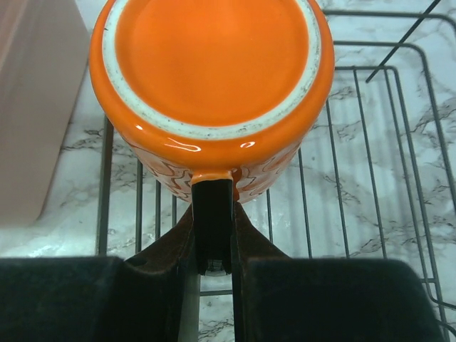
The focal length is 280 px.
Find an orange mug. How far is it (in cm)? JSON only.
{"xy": [212, 87], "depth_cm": 8.4}
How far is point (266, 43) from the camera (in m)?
0.089
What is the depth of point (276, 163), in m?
0.098
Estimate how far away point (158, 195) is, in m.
0.246
